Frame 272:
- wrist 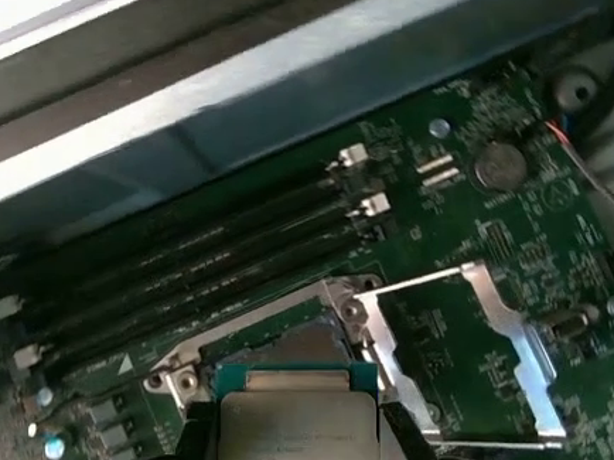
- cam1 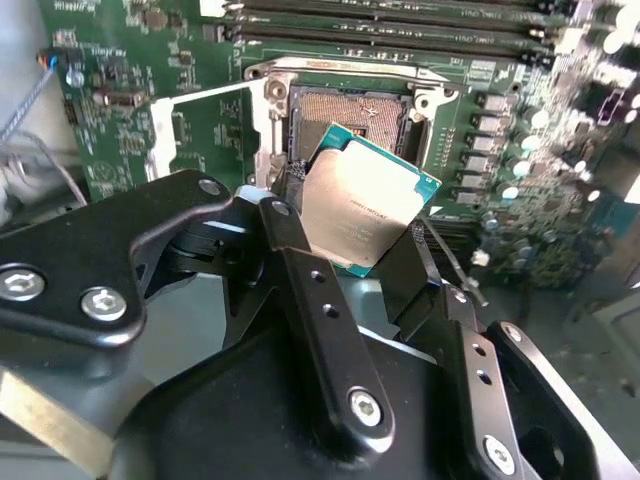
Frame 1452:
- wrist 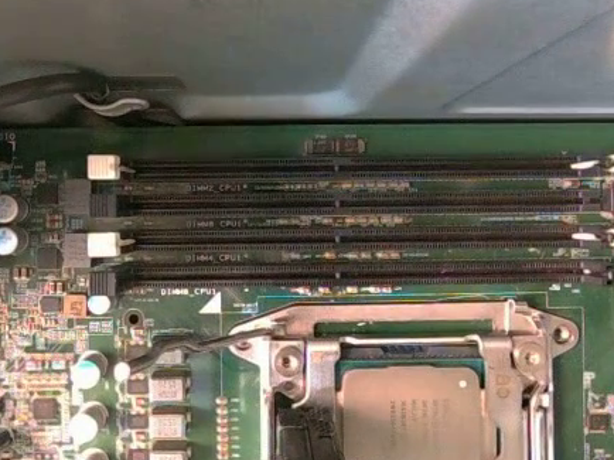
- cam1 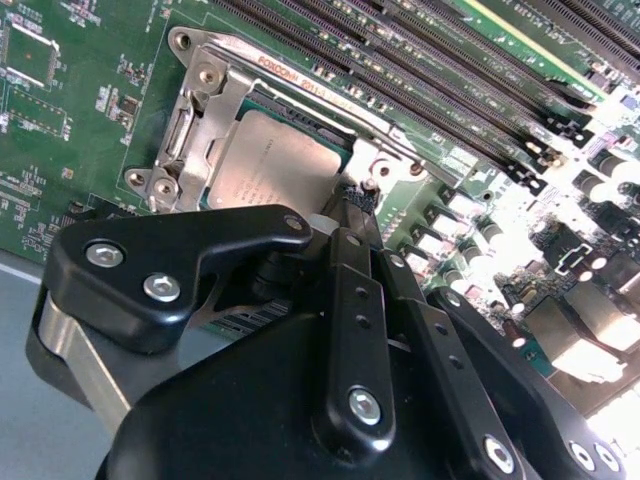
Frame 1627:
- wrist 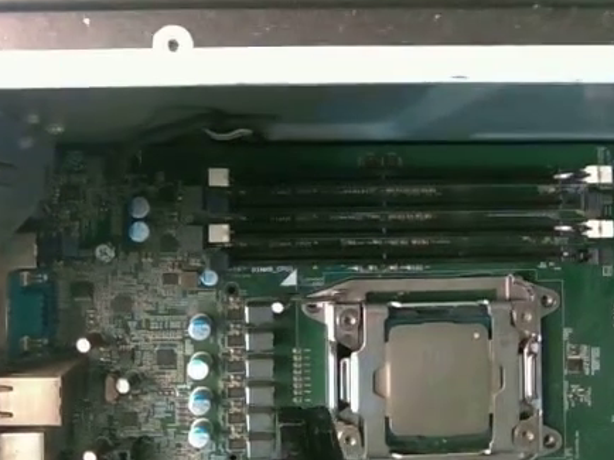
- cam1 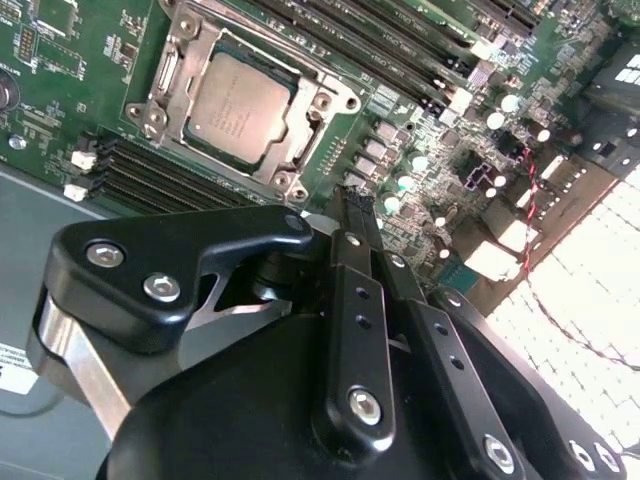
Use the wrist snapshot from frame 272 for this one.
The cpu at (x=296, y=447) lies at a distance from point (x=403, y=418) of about 2.9 cm.
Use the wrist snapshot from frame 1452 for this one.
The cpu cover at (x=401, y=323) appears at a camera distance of 16.6 cm.
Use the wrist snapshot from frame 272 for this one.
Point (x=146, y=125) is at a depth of 7.8 cm.
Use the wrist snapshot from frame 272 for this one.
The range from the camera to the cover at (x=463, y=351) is 23.1 cm.
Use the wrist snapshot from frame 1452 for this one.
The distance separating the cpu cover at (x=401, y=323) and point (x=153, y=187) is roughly 8.2 cm.
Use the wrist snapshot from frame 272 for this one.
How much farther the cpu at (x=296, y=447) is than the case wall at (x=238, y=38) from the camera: 7.1 cm.
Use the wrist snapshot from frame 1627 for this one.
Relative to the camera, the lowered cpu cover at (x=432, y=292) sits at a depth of 22.6 cm.
